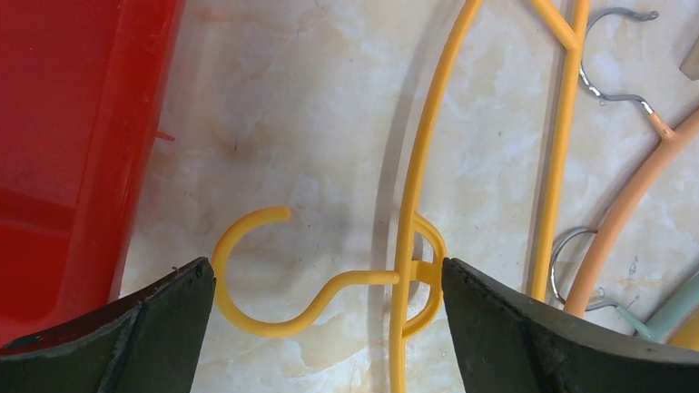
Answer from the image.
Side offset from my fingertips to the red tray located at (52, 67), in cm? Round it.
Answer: Something like 12 cm left.
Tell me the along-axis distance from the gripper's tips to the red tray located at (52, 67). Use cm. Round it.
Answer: Approximately 8 cm.
